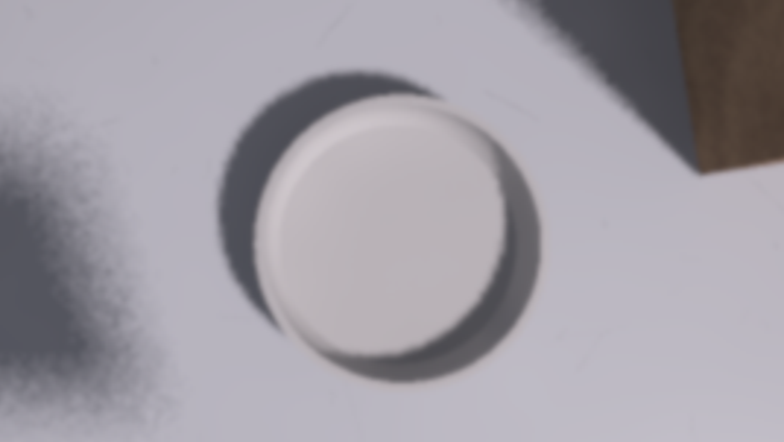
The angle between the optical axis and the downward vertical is 8°.
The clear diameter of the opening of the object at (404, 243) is 5.8 cm.
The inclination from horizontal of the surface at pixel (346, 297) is 0°.
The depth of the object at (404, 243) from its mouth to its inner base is 0.8 cm.
